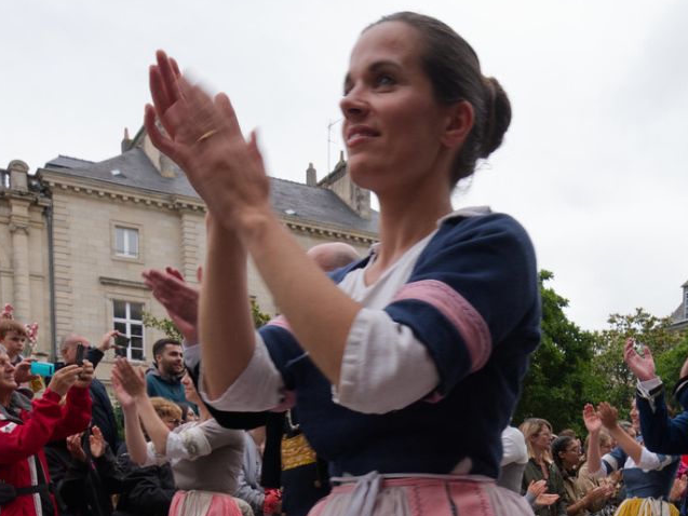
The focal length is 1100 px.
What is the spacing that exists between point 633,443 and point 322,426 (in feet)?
22.5

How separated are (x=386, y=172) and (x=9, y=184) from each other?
31.6m

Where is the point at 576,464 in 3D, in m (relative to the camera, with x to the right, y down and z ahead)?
(2.50, 2.22, 11.59)

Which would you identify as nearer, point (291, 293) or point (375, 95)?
point (291, 293)

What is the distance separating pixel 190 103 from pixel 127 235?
3226cm

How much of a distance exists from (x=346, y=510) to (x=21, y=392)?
656 centimetres

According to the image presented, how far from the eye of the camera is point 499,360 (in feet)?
5.97

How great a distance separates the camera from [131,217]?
3340 centimetres

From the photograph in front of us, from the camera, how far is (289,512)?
9.61 feet

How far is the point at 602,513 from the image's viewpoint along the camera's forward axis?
11261 millimetres

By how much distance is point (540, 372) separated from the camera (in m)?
27.5

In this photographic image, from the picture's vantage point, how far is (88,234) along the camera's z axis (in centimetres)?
3246

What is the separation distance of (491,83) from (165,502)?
6049 millimetres

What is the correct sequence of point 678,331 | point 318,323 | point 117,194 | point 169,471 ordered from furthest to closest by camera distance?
point 678,331, point 117,194, point 169,471, point 318,323

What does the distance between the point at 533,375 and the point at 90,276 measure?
1297 cm

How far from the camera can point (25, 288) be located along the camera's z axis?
103 feet

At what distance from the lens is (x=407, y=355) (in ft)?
4.96

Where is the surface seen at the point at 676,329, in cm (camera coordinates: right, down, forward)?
(1277, 276, 4095)

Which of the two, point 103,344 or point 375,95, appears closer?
point 375,95

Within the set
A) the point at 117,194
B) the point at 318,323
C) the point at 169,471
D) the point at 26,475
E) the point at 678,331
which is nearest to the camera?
the point at 318,323

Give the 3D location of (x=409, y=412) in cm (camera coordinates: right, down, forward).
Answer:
(11, 25, 177)

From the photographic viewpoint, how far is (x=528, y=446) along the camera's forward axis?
34.3 ft

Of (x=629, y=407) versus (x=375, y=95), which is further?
(x=629, y=407)
